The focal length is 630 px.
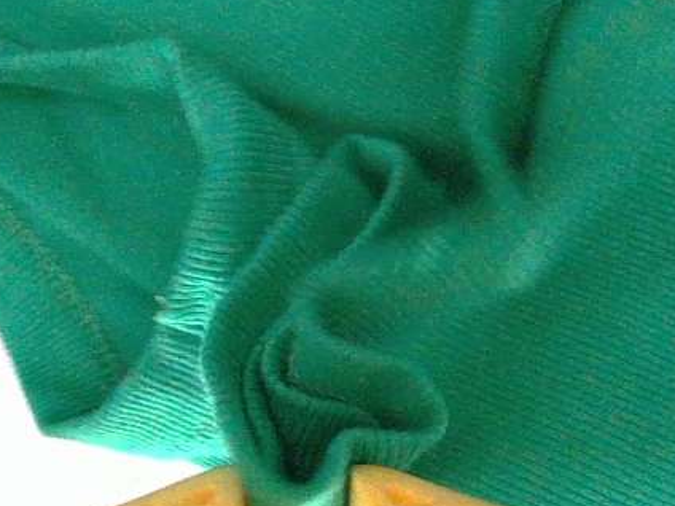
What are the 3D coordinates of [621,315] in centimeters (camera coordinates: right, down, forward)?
(4.6, 1.0, 10.5)

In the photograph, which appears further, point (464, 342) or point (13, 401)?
point (13, 401)

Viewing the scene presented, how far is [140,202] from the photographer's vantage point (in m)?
0.114

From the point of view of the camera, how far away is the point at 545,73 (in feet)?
0.354

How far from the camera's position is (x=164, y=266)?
111 mm

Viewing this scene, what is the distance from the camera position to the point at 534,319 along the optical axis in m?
0.105

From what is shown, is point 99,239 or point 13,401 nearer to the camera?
point 99,239

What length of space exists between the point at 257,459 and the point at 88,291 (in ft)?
0.158

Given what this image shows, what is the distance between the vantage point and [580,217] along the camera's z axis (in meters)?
0.103

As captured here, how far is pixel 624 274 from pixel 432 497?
52 millimetres

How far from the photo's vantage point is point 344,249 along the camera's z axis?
0.103m

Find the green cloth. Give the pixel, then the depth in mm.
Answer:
(322, 404), 93 mm

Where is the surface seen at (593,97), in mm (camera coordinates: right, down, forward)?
(41, -25, 104)

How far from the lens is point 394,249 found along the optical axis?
0.101m

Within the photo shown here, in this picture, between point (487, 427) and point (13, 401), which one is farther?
point (13, 401)

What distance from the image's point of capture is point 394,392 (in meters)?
0.094

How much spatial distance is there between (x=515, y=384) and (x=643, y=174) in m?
0.040

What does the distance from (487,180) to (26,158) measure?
0.084m
